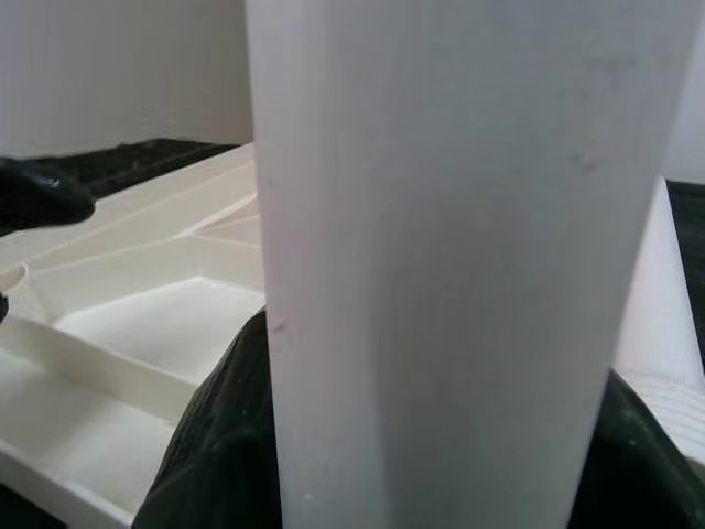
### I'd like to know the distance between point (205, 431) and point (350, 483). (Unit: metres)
0.020 m.

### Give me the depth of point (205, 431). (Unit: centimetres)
5.8 cm.

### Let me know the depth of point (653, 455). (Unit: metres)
0.059 m.

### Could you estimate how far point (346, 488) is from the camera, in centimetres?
5.6 cm.

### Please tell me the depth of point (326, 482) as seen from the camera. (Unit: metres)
0.057 m.

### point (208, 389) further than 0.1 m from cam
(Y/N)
N.

